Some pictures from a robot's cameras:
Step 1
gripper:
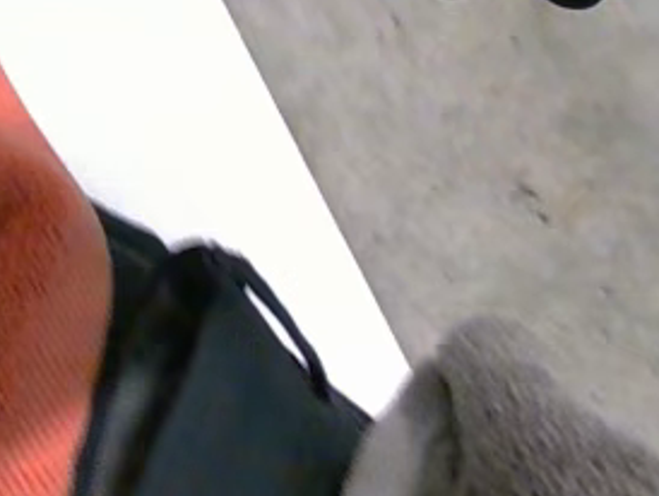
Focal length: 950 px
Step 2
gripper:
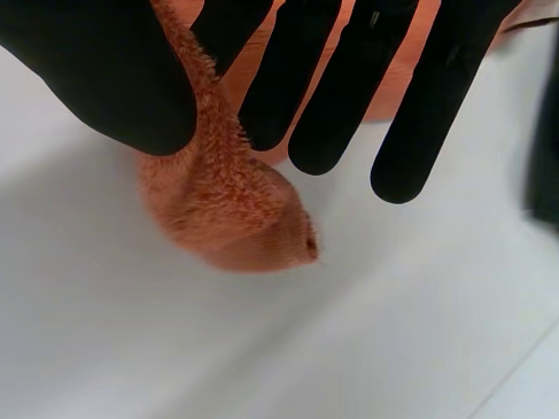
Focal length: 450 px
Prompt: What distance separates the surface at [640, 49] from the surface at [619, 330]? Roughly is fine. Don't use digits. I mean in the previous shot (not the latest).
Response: Sixteen centimetres

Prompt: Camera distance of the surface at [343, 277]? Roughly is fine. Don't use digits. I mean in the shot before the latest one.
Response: Fifty-six centimetres

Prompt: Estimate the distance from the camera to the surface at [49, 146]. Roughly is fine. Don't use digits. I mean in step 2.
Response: Nineteen centimetres

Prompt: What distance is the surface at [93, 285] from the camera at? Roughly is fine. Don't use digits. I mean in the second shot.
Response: Nineteen centimetres

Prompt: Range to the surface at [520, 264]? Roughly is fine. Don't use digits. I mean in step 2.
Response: Twenty-six centimetres

